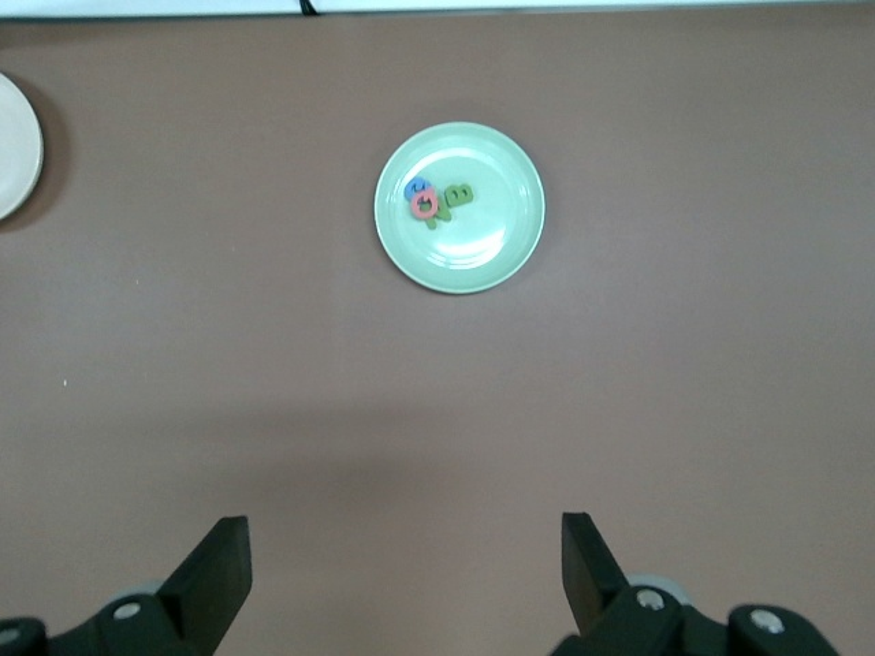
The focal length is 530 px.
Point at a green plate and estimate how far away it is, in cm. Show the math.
Position in the image: (466, 253)
Opposite edges: (460, 123), (460, 293)
Size in pixels = 293 - 123 = 170 px
Physical size ≈ 19.9 cm
Distance from the camera = focal length · physical size / size in pixels = 530 · 19.9 / 170 = 62.0 cm
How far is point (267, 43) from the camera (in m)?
0.640
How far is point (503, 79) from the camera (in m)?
0.638
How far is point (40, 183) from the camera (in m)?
0.641
